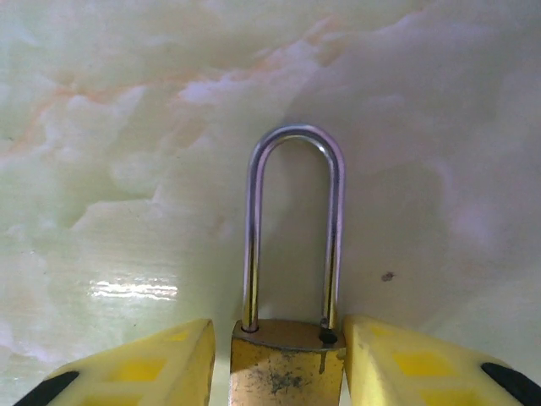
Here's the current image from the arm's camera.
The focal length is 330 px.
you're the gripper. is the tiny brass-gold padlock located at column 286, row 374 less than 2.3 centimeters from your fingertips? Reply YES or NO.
YES
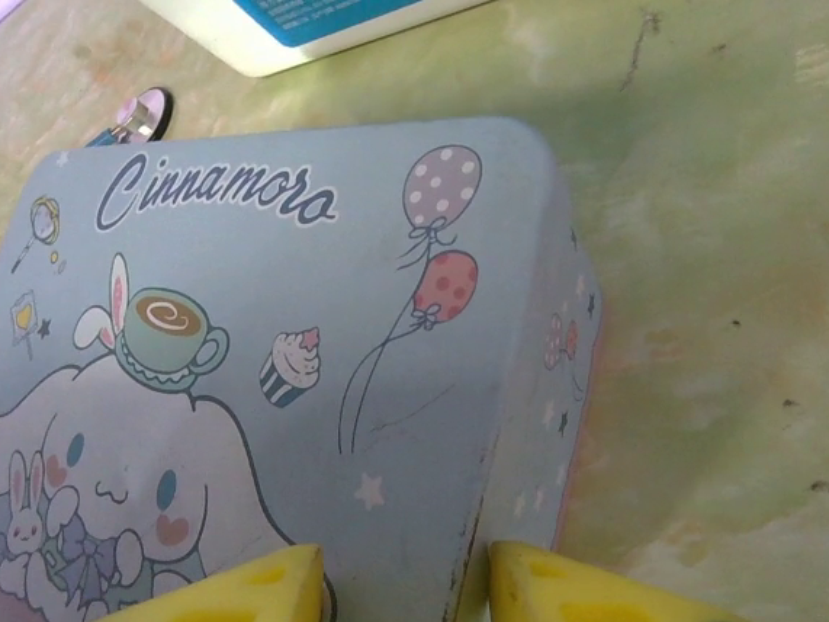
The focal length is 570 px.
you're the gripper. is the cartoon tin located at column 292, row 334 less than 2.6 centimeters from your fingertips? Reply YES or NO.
NO
